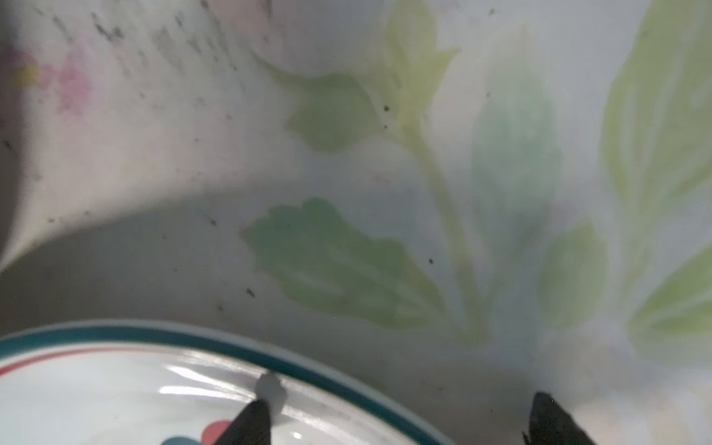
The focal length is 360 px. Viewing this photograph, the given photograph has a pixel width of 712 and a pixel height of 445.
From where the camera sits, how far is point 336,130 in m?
0.09

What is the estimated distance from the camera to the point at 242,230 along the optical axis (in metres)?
0.10

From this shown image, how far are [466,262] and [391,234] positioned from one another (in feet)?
0.07

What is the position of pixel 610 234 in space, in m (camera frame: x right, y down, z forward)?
(0.061, 0.003, 0.082)

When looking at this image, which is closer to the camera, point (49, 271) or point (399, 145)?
point (399, 145)

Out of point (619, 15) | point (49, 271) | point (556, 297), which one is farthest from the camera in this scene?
point (49, 271)

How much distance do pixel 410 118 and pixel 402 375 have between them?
0.217 feet

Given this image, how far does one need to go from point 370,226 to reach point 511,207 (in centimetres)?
3.5

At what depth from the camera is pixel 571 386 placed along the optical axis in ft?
0.31

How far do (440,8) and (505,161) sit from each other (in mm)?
35

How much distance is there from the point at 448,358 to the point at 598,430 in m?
0.05

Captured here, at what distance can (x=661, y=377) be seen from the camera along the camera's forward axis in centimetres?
9.1

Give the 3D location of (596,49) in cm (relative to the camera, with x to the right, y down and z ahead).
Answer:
(5.1, -3.4, 7.2)

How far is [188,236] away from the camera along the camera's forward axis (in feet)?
0.34

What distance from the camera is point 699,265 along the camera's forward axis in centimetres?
8.1

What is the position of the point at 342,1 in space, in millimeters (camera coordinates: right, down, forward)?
(-3, -45, 78)

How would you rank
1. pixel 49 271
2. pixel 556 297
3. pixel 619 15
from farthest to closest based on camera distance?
pixel 49 271, pixel 556 297, pixel 619 15

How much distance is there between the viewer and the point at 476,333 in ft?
0.32

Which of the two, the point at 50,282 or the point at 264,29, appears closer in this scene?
the point at 264,29

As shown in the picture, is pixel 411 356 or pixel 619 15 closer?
pixel 619 15

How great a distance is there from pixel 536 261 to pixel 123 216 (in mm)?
109

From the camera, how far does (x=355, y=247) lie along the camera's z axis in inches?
3.74

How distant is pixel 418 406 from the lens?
106 mm
